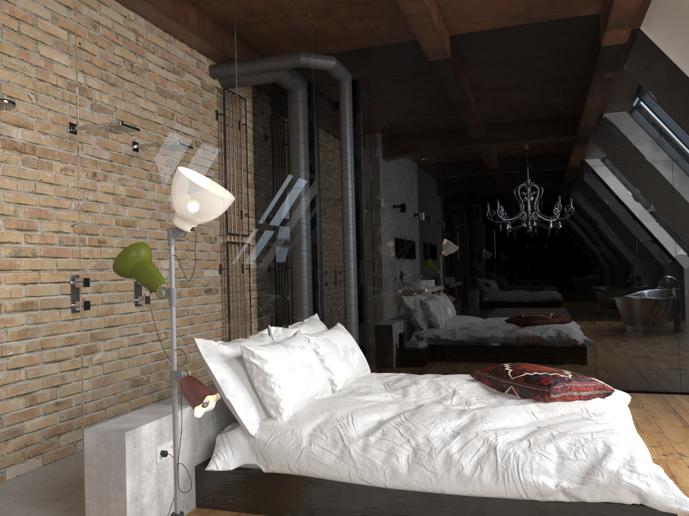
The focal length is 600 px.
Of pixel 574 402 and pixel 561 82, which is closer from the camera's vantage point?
pixel 574 402

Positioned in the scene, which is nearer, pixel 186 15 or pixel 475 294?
pixel 186 15

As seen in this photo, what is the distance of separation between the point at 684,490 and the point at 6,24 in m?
4.43

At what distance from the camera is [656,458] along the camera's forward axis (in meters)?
3.43

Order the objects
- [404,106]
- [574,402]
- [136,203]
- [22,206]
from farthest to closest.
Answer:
[404,106], [22,206], [574,402], [136,203]

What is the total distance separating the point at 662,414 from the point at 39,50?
16.2 ft

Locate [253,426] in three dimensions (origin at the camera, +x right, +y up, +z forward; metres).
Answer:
(-0.44, -0.81, 2.85)

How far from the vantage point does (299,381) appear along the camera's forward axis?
3084mm

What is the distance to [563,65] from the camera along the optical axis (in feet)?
17.8

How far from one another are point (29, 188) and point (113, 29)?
1.32 meters

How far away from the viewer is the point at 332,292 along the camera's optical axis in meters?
6.09

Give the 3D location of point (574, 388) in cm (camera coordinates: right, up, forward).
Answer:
(123, -70, 320)

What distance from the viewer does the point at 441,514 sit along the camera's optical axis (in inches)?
99.1

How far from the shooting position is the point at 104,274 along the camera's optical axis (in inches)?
104

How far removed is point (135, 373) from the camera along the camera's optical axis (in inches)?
111

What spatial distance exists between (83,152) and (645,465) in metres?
2.61

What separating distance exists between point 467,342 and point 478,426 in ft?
9.81

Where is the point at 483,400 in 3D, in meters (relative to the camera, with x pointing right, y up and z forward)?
(0.78, -0.80, 3.36)

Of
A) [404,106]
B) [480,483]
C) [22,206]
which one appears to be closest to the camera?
[480,483]

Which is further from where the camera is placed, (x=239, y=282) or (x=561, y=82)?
(x=561, y=82)

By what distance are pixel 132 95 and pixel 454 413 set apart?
2210 mm

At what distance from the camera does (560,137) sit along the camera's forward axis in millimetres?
5417

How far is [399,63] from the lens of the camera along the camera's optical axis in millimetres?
5893
